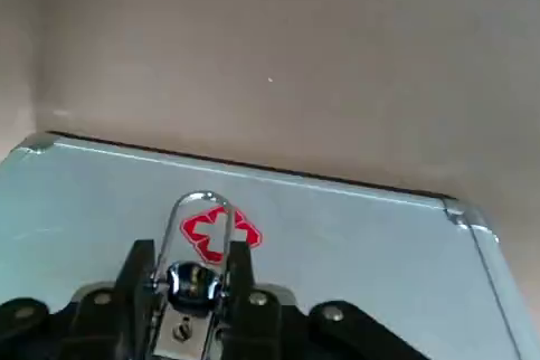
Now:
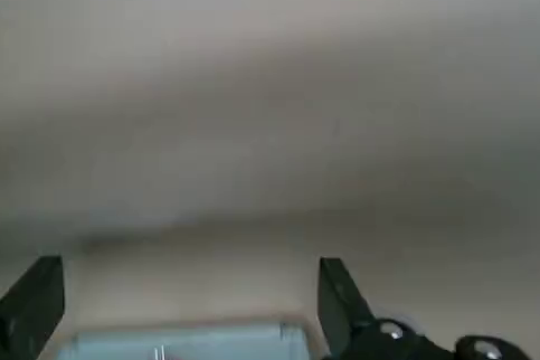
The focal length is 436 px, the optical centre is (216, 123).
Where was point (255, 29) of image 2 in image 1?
out of view
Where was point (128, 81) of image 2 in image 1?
out of view
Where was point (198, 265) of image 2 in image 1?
[347, 18]
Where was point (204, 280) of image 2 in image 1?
[344, 55]
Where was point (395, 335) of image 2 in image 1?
on the gripper
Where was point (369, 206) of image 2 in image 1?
out of view
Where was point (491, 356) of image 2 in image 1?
on the gripper
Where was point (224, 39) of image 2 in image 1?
out of view
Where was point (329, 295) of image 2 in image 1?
on the gripper
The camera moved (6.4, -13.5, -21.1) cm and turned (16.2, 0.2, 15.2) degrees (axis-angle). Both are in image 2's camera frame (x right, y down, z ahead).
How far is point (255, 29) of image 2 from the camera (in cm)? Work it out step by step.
Same point in image 1: out of view, so can't triangulate
Depth by eye ≈ 32.5 cm
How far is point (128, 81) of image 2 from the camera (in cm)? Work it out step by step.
Same point in image 1: out of view, so can't triangulate
Depth by eye ≈ 34.9 cm
